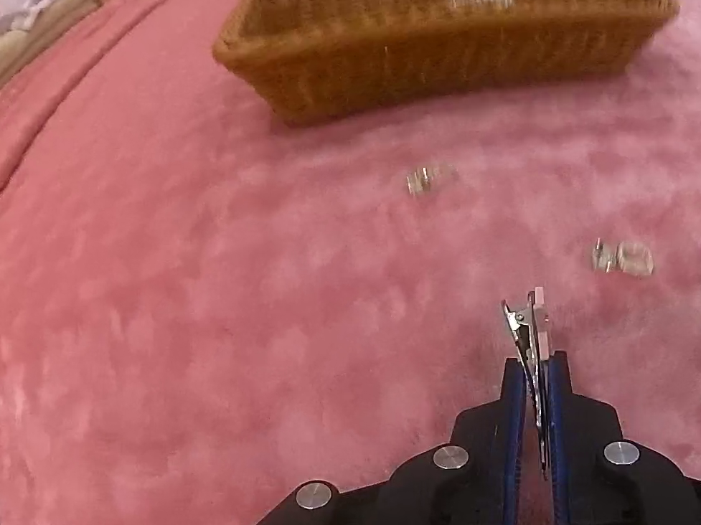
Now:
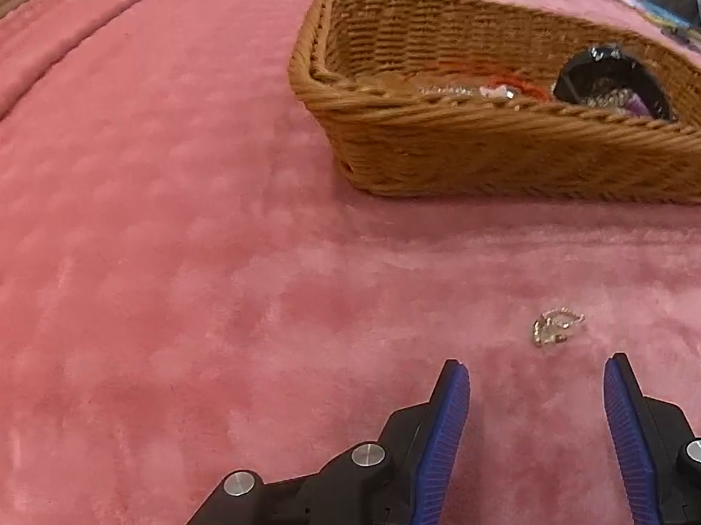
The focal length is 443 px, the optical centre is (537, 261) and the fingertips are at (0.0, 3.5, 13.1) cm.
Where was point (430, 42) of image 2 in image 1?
[346, 5]
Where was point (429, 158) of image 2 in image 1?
[324, 79]
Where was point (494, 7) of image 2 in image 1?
out of view
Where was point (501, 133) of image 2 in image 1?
[374, 43]
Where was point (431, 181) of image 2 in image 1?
[334, 99]
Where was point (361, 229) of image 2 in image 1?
[287, 149]
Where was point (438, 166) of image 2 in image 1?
[334, 84]
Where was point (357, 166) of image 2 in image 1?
[275, 101]
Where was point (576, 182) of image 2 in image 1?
[461, 75]
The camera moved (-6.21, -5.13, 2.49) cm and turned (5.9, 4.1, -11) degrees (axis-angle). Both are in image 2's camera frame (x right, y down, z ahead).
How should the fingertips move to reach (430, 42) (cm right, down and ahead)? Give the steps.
In image 1: (346, 5)
Lens distortion: too large to triangulate
Depth ≈ 27.6 cm
Right of the camera ≈ -7.5 cm
Down from the camera ≈ -15.3 cm
From the fingertips = (right, down, depth) − fingertips = (-7.5, -15.3, 27.6) − (0.0, 3.5, 13.1) = (-7.5, -18.8, 14.5) cm
Would the fingertips close on that exact spot? no
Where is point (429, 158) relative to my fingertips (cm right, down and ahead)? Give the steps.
In image 1: (324, 79)
Lens distortion: too large to triangulate
Depth ≈ 17.1 cm
Right of the camera ≈ -4.4 cm
Down from the camera ≈ -4.1 cm
From the fingertips = (right, down, depth) − fingertips = (-4.4, -4.1, 17.1) − (0.0, 3.5, 13.1) = (-4.4, -7.6, 4.0) cm
Would the fingertips close on that exact spot? no
